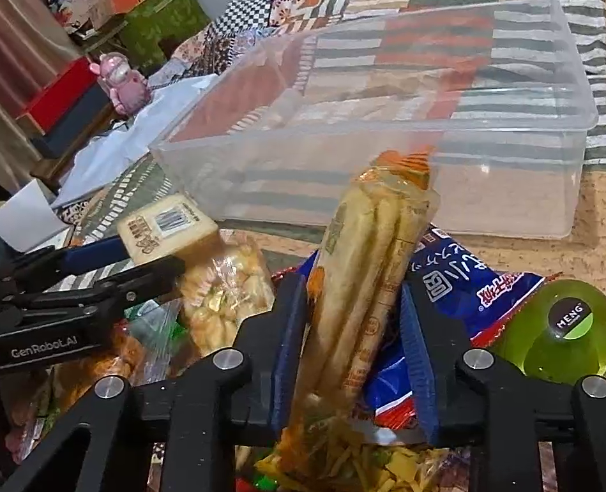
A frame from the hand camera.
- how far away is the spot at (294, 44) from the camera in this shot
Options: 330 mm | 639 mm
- 330 mm
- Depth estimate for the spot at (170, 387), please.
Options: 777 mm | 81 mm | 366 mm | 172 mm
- 81 mm
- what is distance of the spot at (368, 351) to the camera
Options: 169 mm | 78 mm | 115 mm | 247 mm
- 115 mm
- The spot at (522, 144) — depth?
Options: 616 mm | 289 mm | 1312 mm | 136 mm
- 136 mm
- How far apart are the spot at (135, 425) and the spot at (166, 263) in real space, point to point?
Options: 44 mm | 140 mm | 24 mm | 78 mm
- 140 mm
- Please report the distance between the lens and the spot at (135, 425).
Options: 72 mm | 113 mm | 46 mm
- 72 mm
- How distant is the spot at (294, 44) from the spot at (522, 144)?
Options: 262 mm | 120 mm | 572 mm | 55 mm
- 262 mm
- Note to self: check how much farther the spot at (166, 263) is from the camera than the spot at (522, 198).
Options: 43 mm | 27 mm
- 43 mm
